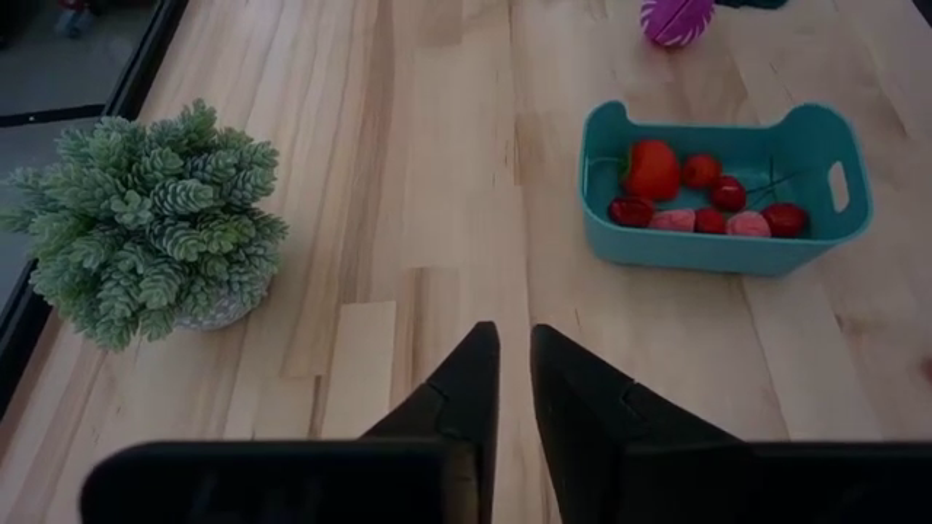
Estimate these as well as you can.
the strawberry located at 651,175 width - 3.3 cm
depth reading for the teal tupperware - 31.2 cm
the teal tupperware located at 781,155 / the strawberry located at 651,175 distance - 8.6 cm
